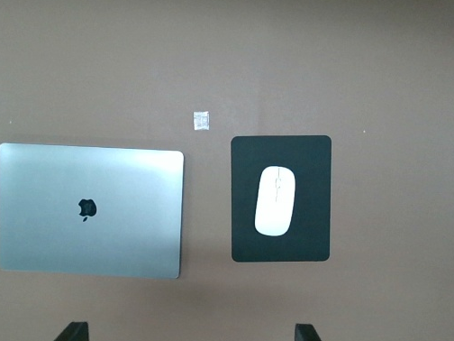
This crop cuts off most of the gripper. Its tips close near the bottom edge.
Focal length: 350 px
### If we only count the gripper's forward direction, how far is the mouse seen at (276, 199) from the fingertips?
0.415 meters more.

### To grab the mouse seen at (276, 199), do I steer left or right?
It's right for the mouse seen at (276, 199).

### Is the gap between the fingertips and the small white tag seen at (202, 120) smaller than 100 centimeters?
yes

